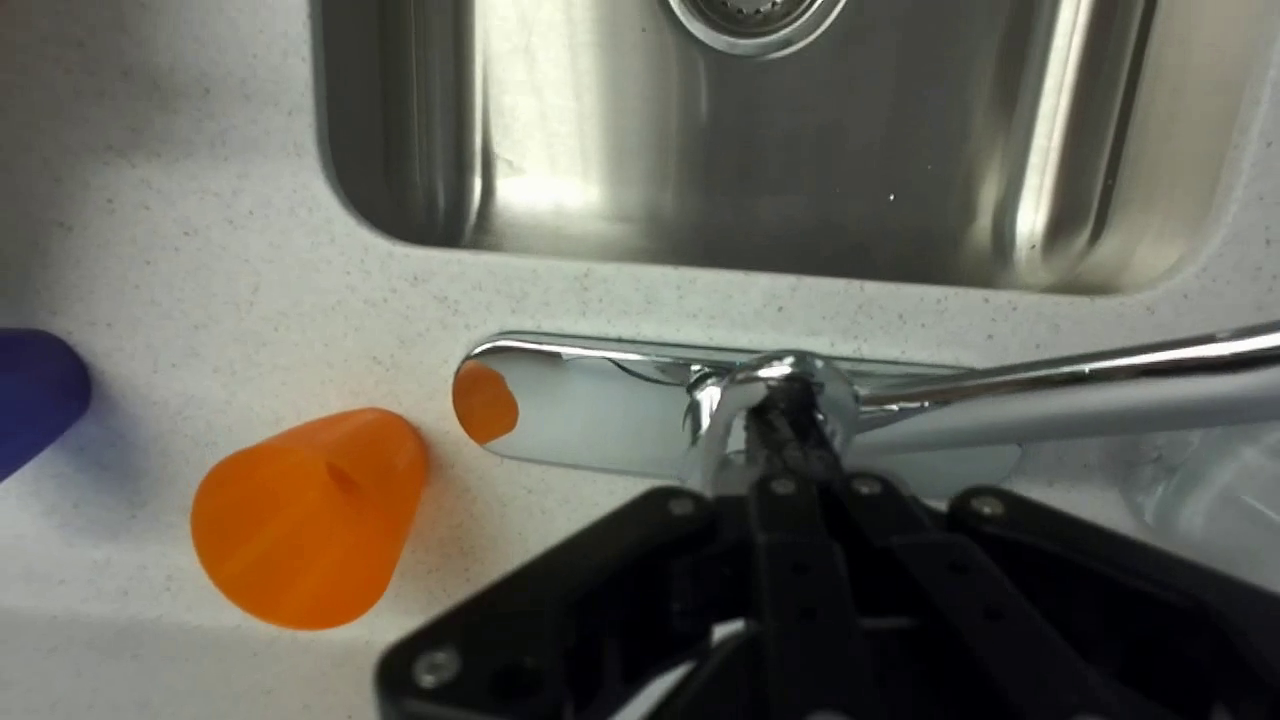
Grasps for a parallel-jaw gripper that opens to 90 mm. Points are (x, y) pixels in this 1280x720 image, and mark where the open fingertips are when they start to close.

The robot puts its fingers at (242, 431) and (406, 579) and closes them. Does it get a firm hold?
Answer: Yes

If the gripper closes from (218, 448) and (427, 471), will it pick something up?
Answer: Yes

